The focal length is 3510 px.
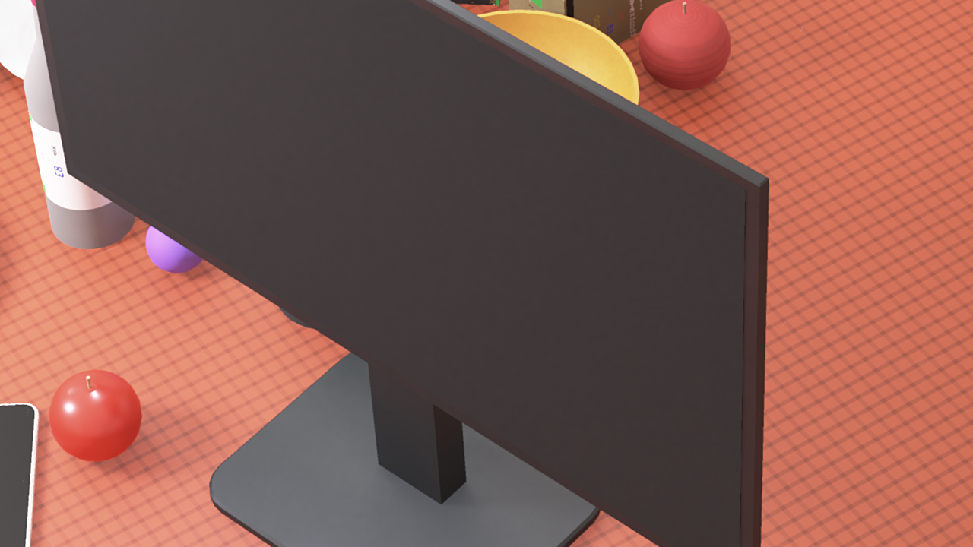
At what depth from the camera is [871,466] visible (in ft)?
7.538

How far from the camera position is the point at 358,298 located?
2166mm

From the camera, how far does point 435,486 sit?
2268 mm

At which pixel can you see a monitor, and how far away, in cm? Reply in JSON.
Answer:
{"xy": [442, 267], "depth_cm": 207.4}

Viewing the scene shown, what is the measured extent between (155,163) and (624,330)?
1.322ft

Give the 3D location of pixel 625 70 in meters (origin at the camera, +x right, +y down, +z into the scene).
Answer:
(0.098, -0.144, 2.480)

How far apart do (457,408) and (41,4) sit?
0.369m

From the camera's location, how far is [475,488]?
2286mm

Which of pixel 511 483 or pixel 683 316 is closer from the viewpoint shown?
pixel 683 316

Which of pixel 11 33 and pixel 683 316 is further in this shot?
pixel 11 33

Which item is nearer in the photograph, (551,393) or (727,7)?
(551,393)

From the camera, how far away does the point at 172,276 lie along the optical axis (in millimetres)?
2440

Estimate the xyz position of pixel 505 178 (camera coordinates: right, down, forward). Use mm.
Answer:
(10, -53, 1968)

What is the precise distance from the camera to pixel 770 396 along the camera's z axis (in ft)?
7.683

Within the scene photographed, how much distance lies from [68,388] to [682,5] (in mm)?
537

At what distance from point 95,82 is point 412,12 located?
0.365 m

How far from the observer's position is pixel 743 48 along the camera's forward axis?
2.570 meters

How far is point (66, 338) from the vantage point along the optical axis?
2405 mm
